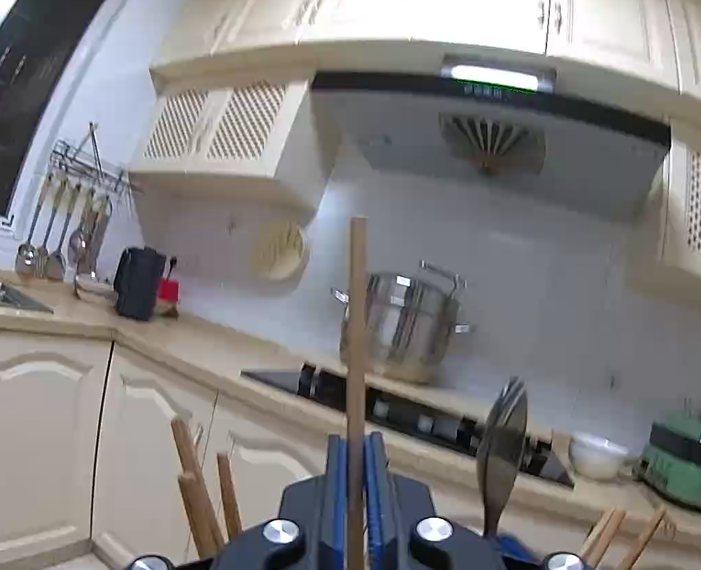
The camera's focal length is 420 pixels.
Pixel x=571, y=221 and pixel x=55, y=363: which of them is farther from the lens? -> pixel x=571, y=221
i need the depth for pixel x=535, y=370
Give it in inches. -> 46.4 inches
For pixel x=640, y=292 and pixel x=206, y=9, which is farther from the camera? -> pixel x=206, y=9
Pixel x=442, y=166 or pixel x=519, y=89: which one is nearer the camera? -> pixel x=519, y=89
